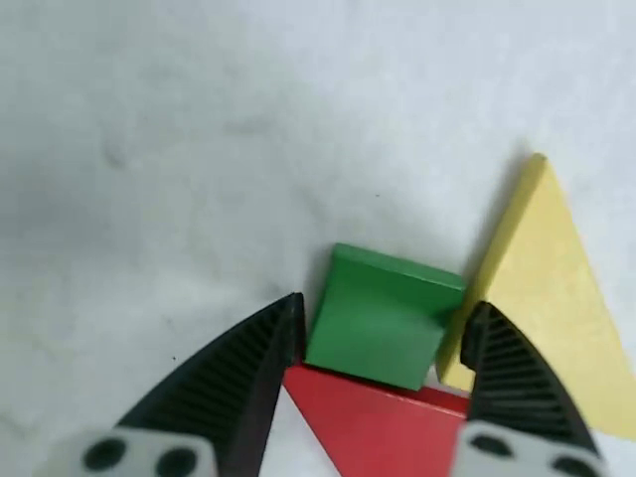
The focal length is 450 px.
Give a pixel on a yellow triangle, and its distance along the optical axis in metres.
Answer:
[552,309], 0.121 metres

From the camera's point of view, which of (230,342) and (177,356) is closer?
(230,342)

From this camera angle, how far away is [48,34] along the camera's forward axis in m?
0.11

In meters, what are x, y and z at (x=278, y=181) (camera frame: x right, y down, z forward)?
(-0.008, -0.013, 0.114)

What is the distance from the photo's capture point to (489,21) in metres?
0.10

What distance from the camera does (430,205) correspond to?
115 millimetres

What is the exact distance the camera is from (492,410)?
0.269 ft

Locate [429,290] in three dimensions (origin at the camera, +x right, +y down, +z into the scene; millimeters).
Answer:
(31, 15, 118)

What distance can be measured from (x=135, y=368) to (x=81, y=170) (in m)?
0.06

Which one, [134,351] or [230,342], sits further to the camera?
[134,351]

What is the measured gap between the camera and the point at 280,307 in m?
0.12

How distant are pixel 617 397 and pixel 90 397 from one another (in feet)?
0.52

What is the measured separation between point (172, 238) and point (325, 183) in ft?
0.14

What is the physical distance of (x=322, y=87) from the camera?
4.14 inches

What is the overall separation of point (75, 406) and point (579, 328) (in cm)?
15.3

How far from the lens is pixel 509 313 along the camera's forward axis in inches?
4.79

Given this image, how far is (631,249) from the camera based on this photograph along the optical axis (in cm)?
12.0
